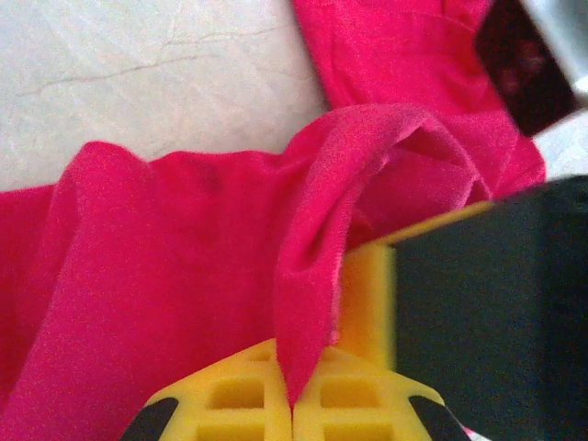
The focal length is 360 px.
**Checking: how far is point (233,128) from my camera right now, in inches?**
It's about 6.1 in away.

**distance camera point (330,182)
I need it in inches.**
I'd say 3.4 in.

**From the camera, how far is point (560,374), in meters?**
Approximately 0.074 m.

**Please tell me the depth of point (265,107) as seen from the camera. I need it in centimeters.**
About 16.3 cm from the camera.

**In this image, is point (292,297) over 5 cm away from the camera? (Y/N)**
Y

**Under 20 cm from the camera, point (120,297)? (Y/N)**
Y

